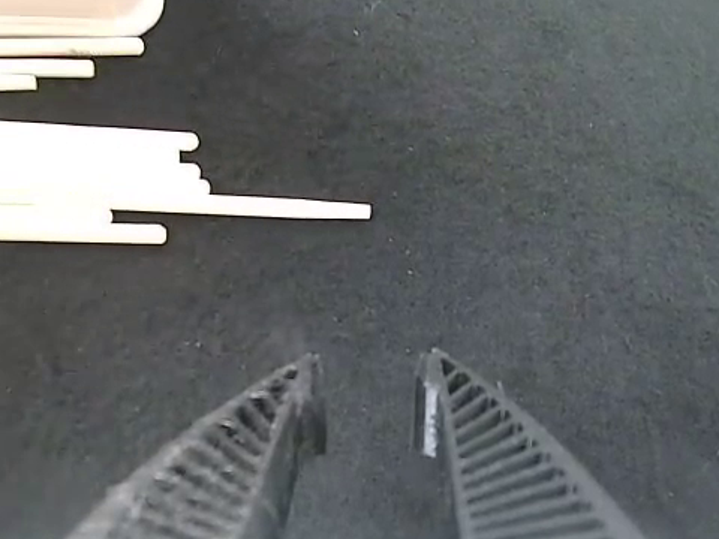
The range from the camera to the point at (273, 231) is 8.0 inches.
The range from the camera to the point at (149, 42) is 8.7 inches.
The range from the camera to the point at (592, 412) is 7.6 inches.
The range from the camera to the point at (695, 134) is 9.3 inches.
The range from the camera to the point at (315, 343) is 7.6 inches.
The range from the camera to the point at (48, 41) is 8.5 inches.
